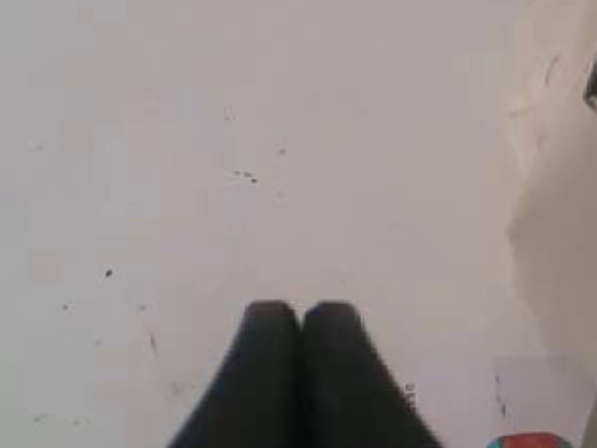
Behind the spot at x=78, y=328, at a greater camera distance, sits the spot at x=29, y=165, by 42 mm.
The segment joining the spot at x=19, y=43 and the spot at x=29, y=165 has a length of 66 mm.
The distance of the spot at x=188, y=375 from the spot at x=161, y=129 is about 95 mm.
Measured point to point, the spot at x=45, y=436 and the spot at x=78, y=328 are 32 mm apart.
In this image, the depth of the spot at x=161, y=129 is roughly 326 mm.
